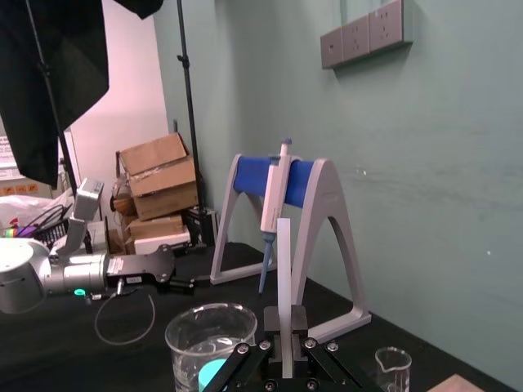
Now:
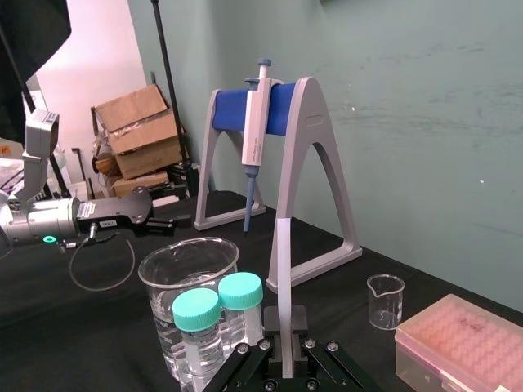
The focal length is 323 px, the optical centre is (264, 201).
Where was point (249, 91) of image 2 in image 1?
[271, 166]
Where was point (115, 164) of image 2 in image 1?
[132, 204]
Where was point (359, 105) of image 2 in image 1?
[370, 170]
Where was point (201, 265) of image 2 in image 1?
[220, 329]
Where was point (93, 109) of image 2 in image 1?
[118, 153]
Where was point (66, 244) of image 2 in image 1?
[92, 296]
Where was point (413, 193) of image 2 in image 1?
[422, 258]
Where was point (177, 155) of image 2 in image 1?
[193, 199]
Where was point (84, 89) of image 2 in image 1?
[110, 132]
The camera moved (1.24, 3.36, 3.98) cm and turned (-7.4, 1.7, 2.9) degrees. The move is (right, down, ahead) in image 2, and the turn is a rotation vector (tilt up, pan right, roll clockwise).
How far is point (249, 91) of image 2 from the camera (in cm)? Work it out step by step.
In image 1: (271, 166)
Lens distortion: small
Corrected for the turn = (271, 166) rotated by (7.4, -1.7, -2.9) degrees = (259, 123)
Shift in y = 123 - 91 = 32 px
Pixels from centre = 123 - 201 = -78 px
Depth = (focal length * move down - pixels from centre * move ahead) / shift = (323 * 3.36 - (-78) * 3.98) / 32 = (1085.28 - (-310.44)) / 32 = 1395.72 / 32 = 43.6 cm
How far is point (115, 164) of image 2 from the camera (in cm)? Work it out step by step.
In image 1: (132, 204)
Lens distortion: small
Corrected for the turn = (132, 204) rotated by (7.4, -1.7, -2.9) degrees = (119, 169)
Shift in y = 169 - 164 = 5 px, too small to triangulate
Depth: about 207.7 cm
